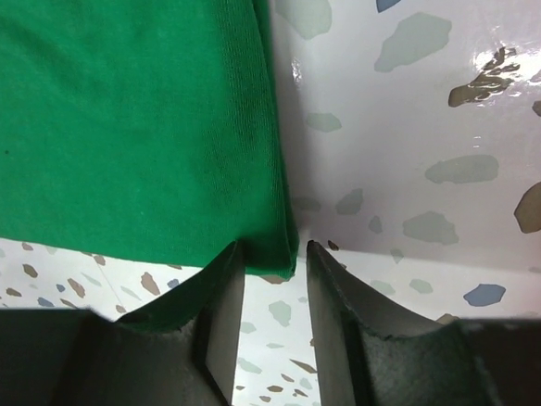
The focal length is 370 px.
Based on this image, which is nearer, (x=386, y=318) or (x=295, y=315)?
(x=386, y=318)

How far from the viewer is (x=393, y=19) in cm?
9.6

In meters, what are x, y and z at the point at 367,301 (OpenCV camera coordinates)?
(0.023, 0.023, 0.084)

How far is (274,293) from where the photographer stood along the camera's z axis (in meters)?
0.185

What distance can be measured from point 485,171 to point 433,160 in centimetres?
1.6

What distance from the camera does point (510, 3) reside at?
8.6 cm

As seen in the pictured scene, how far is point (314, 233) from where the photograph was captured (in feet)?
0.496

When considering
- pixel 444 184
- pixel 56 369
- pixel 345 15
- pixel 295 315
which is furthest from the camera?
pixel 295 315

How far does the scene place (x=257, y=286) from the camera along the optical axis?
187 mm

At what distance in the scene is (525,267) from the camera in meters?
0.129

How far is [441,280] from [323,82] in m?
0.093

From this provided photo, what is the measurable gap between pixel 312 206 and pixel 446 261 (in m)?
0.056

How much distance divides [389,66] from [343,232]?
67mm

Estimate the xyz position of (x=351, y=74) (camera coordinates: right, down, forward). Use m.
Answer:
(0.024, -0.038, 0.108)

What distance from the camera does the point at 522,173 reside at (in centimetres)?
10.9

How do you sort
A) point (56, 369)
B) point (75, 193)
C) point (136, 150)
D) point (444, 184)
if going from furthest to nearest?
point (75, 193) → point (136, 150) → point (444, 184) → point (56, 369)

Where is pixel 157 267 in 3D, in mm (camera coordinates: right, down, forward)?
(-63, 36, 205)

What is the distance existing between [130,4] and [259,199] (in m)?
0.074

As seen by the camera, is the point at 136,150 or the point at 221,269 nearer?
the point at 221,269

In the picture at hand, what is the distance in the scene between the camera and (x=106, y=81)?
12.4 cm

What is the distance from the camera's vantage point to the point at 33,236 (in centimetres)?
18.7

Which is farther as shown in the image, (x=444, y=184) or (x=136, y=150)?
(x=136, y=150)

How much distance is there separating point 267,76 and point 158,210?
0.250 ft
